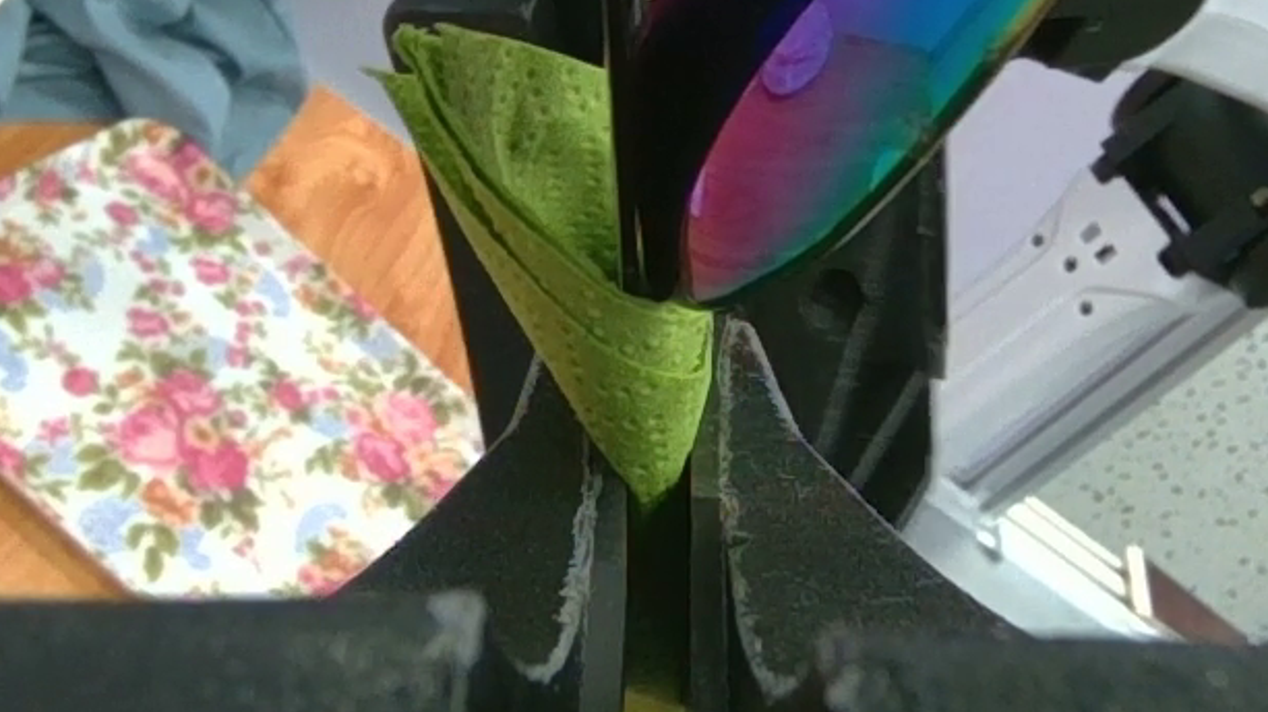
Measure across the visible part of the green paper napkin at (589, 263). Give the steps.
Physical size ~ 3.7 cm
Edge pixels: (467, 29), (688, 454)
Size in the image = sqrt((688 - 467)**2 + (454 - 29)**2) = 479 px
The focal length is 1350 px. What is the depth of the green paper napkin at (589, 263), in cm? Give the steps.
Depth = focal length * physical size / size in the image = 1350 * 3.7 / 479 = 10.4 cm
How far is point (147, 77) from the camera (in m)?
0.681
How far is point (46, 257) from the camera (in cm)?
60.9
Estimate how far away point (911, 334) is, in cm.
21.1
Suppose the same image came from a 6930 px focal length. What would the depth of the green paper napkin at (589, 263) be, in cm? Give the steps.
Depth = focal length * physical size / size in the image = 6930 * 3.7 / 479 = 53.5 cm
